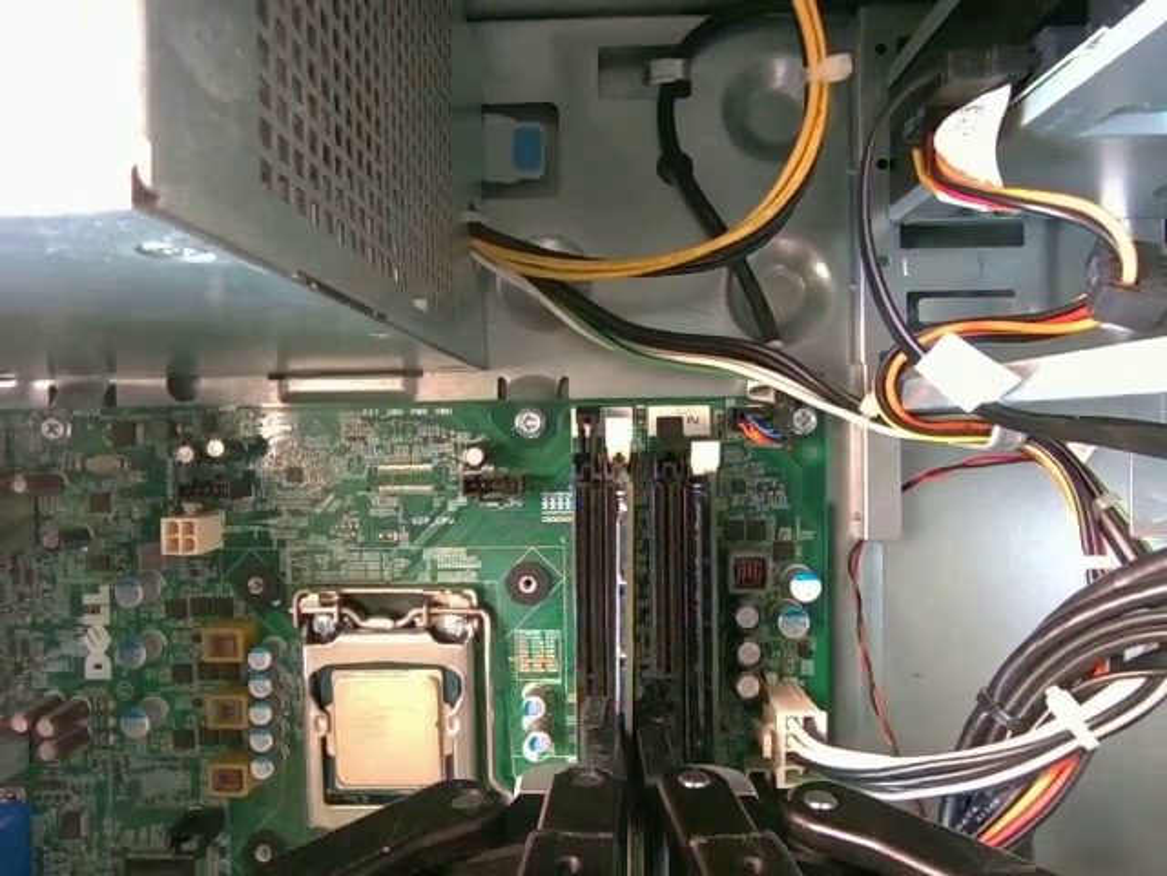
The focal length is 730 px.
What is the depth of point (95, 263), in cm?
7.1
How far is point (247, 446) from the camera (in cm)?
19.7
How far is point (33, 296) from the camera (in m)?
0.087
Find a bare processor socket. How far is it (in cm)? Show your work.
Position in the image: (389, 721)
Edges: (388, 668), (388, 791)
Size in pixels = 791 - 668 = 123 px
True size ≈ 3.4 cm
Depth = focal length × true size / size in pixels = 730 × 3.4 / 123 = 20.2 cm
